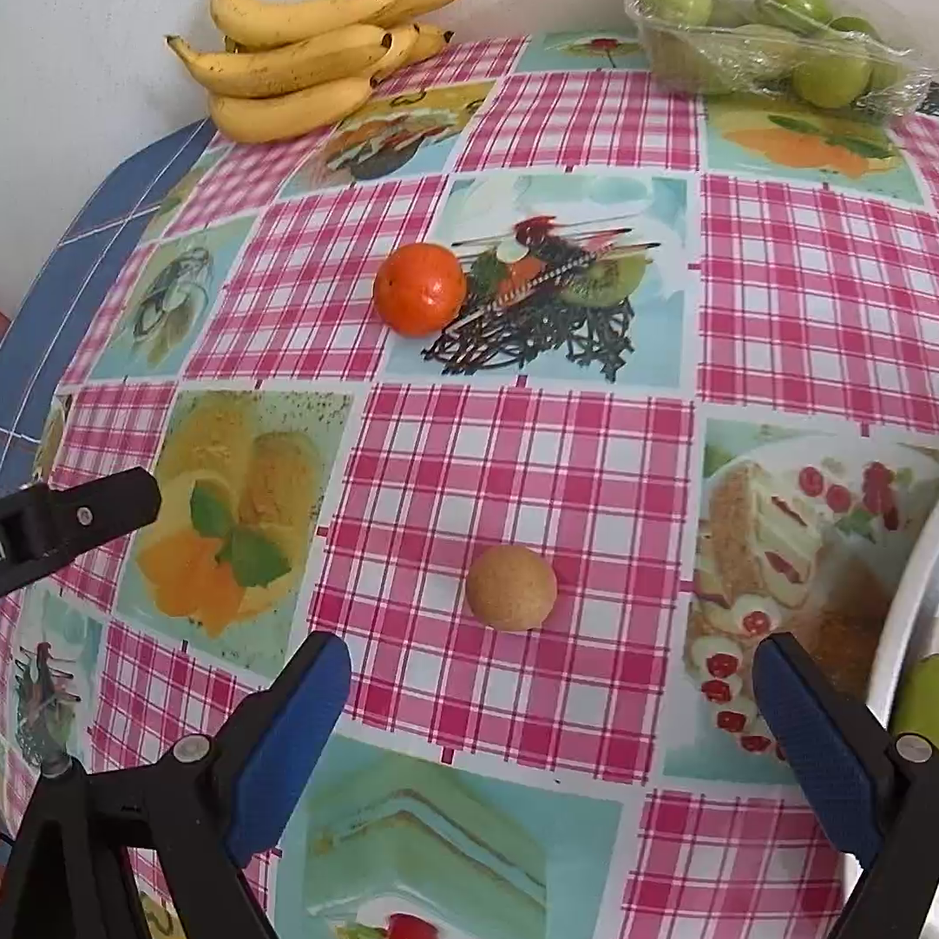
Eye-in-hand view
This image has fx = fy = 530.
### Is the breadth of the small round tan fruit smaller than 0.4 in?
No

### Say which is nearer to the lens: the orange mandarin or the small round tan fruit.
The small round tan fruit

